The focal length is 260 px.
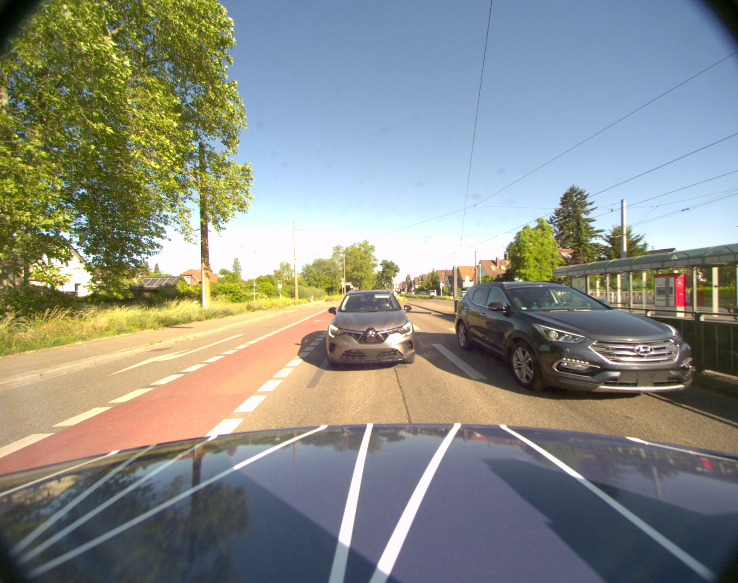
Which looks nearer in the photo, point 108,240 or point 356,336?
point 356,336

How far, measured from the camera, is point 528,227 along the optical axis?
1705 inches

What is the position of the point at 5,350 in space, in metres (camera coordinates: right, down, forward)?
(-9.39, 1.45, 6.67)

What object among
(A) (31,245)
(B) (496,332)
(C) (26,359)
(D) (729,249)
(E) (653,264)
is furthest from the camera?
(E) (653,264)

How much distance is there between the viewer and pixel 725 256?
9648 mm

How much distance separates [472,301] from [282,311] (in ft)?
59.1

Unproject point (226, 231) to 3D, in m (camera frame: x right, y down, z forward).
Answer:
(-8.13, -3.54, 14.59)

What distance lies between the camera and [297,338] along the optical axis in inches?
377

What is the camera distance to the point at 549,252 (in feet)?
129

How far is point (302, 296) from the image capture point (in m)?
37.7

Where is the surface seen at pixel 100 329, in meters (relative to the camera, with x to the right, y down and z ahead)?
(-9.30, 1.22, 8.91)

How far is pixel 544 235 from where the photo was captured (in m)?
40.8

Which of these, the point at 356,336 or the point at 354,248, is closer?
the point at 356,336

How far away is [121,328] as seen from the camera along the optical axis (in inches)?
379

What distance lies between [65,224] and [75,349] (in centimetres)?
367

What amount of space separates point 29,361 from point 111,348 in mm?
1539

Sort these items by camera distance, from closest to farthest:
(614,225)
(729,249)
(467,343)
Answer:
(467,343) < (729,249) < (614,225)

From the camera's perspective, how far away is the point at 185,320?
12051 millimetres

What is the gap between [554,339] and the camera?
3.46 meters

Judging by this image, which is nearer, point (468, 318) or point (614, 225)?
point (468, 318)

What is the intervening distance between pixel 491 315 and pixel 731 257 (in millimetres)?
12026

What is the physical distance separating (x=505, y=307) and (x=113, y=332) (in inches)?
497

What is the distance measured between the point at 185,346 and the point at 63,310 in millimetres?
5969
